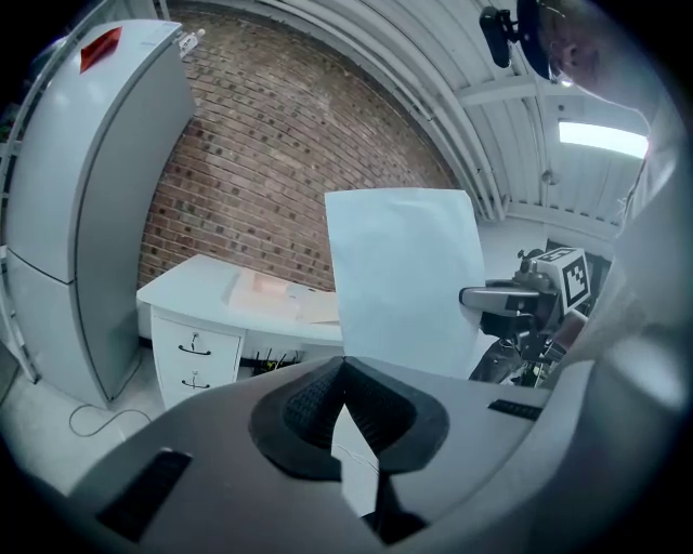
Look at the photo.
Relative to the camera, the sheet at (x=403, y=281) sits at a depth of 19.8 cm.
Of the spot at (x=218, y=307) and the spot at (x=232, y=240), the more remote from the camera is the spot at (x=232, y=240).
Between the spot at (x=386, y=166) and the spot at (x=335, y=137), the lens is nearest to the spot at (x=335, y=137).
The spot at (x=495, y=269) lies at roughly 186.9 cm from the camera.
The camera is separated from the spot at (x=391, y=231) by 19.6 cm.
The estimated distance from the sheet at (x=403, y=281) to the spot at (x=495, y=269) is 269.6 cm.
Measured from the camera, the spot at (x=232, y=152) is 69.3 cm away.
